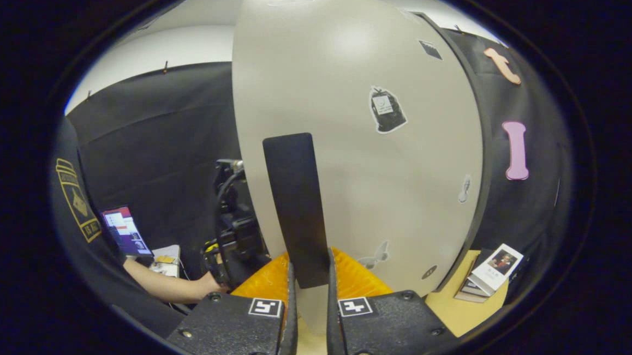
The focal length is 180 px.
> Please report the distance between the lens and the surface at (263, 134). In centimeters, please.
12.2 centimeters.
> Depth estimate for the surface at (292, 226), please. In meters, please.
0.113 meters.
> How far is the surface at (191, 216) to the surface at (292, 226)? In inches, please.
23.7 inches.
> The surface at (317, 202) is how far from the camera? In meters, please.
0.113 meters.
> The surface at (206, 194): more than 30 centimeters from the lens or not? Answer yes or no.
Yes.
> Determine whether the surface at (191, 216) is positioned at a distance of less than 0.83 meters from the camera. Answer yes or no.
Yes.
